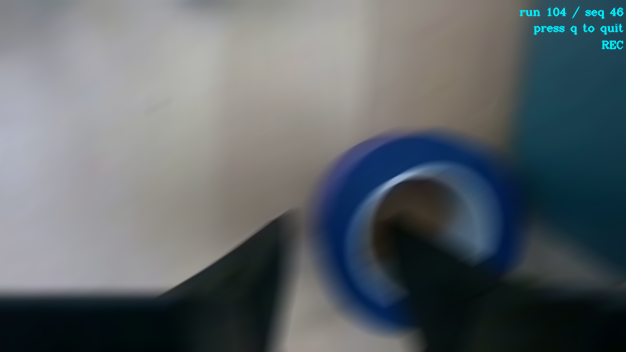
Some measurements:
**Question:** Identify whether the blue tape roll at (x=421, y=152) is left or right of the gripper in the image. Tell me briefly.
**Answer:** Right, no doubt.

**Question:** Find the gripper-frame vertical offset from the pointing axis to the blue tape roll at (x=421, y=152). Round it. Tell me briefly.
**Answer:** Move 3 centimetres up.

